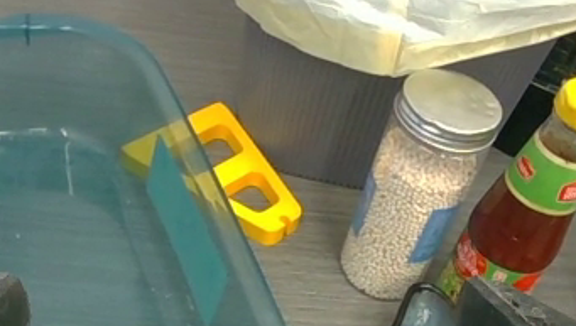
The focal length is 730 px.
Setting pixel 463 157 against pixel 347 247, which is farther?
pixel 347 247

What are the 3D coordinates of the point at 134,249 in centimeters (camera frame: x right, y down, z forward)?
(-10.1, 5.7, 47.5)

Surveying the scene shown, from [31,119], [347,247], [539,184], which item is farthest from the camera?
[31,119]

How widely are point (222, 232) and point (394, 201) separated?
105 millimetres

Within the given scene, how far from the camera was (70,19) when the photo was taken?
50.3cm

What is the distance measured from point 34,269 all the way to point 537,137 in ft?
1.01

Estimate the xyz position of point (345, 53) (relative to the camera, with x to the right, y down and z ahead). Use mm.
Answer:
(32, -62, 417)

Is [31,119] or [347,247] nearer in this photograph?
[347,247]

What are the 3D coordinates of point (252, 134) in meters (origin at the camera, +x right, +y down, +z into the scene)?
(-0.027, -0.021, 0.554)

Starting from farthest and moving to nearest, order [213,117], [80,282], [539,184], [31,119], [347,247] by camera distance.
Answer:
[213,117] > [31,119] > [347,247] > [80,282] > [539,184]

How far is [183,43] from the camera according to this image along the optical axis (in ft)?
2.15

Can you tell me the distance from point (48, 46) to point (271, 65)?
15.4 centimetres

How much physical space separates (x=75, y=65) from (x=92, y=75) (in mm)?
14

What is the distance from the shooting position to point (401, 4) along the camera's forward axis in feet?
1.32

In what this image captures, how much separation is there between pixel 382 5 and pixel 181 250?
186mm

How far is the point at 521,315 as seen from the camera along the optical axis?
0.12 m

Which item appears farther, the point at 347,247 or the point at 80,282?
the point at 347,247

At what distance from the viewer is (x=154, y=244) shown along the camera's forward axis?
18.70 inches

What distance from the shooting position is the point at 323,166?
1.789ft

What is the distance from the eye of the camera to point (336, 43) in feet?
1.36

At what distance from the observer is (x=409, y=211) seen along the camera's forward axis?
1.410ft

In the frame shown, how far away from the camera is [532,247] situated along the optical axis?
404 mm

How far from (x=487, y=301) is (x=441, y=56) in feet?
0.99
